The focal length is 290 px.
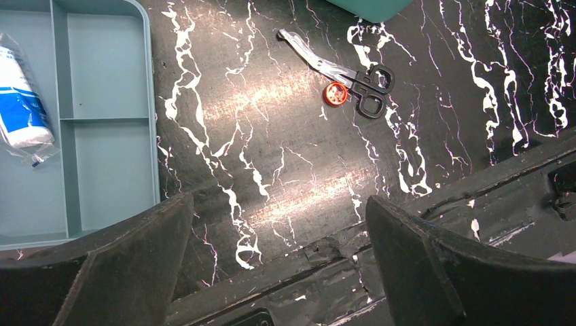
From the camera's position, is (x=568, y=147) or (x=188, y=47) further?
(x=568, y=147)

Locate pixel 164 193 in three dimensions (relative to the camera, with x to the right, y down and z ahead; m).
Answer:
(-0.118, 0.028, 0.294)

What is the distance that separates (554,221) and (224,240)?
0.442m

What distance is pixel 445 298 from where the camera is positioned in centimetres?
7.7

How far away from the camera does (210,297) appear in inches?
12.08

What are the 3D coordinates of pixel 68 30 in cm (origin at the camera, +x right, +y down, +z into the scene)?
(-20.0, -12.6, 27.1)

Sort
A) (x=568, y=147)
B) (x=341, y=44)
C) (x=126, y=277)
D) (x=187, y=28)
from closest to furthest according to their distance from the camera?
(x=126, y=277) < (x=187, y=28) < (x=341, y=44) < (x=568, y=147)

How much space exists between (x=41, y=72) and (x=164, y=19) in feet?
0.401

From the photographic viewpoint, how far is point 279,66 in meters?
0.316

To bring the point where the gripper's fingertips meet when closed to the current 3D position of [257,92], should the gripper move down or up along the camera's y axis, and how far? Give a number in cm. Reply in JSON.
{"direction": "up", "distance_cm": 9.5}

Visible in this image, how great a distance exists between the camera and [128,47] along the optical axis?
282mm

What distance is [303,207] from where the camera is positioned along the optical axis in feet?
1.061

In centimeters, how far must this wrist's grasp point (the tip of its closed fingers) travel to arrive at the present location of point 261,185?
16.5

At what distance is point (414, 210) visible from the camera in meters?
0.357

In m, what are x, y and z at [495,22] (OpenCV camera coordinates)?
(0.274, -0.185, 0.373)

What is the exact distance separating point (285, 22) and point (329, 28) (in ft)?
0.164

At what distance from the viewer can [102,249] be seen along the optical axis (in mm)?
78

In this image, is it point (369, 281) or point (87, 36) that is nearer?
point (87, 36)

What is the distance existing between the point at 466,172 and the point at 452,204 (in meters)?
0.043

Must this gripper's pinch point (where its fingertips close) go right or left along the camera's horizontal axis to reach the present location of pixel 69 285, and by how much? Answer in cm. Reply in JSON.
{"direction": "left", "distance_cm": 4.5}

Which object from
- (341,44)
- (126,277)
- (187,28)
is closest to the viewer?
(126,277)

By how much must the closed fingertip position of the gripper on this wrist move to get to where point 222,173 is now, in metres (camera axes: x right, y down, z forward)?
(-0.060, -0.010, 0.156)

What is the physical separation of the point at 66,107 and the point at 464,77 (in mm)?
439

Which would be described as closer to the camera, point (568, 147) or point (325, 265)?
point (325, 265)

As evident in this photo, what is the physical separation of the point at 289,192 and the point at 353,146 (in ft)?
0.296

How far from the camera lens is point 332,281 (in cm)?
33.6

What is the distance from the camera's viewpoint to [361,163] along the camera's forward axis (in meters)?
0.337
